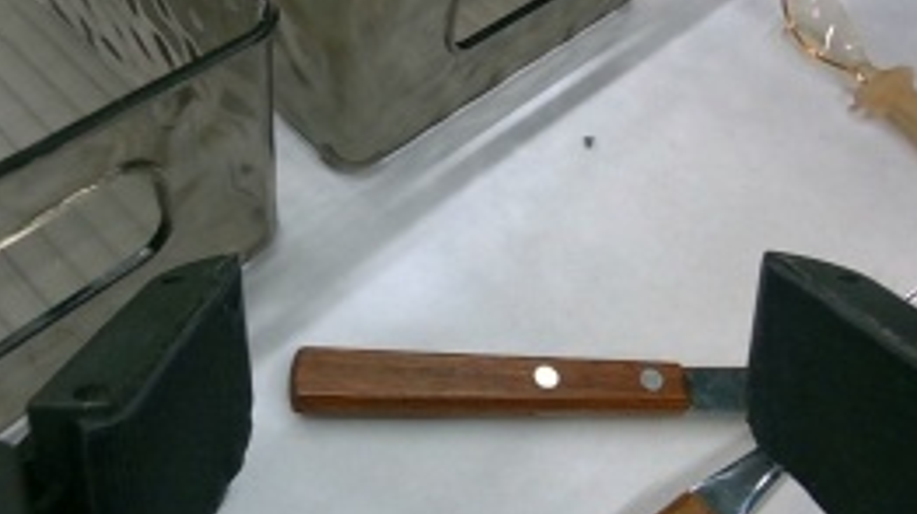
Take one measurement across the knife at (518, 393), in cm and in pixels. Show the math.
Physical size ≈ 1.4 cm
Opposite edges: (518, 358), (518, 414)
Size in the image = 414 - 358 = 56 px
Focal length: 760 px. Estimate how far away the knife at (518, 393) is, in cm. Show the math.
Depth = focal length * physical size / size in the image = 760 * 1.4 / 56 = 19.0 cm
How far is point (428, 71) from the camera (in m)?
0.214
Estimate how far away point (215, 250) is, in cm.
18.8
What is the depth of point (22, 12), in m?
0.244
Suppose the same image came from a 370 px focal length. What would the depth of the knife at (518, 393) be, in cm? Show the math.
Depth = focal length * physical size / size in the image = 370 * 1.4 / 56 = 9.2 cm
